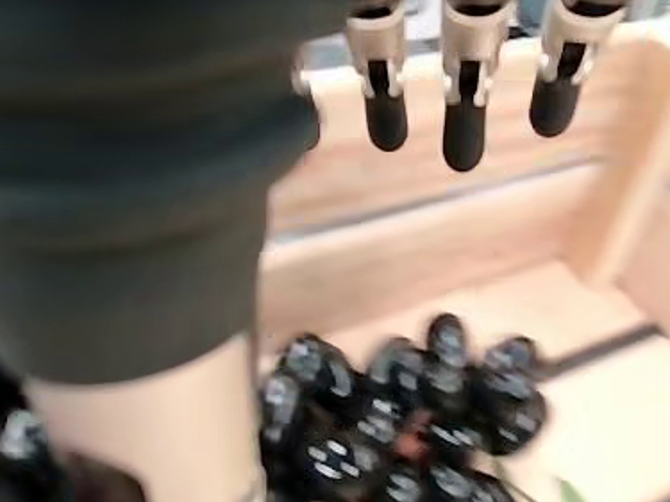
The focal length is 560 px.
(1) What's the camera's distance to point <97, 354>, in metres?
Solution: 0.068 m
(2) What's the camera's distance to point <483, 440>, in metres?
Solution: 0.209 m
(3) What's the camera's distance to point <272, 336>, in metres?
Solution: 0.269 m
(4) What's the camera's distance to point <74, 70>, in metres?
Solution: 0.051 m
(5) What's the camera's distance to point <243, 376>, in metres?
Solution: 0.080 m
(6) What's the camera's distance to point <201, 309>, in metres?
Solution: 0.069 m
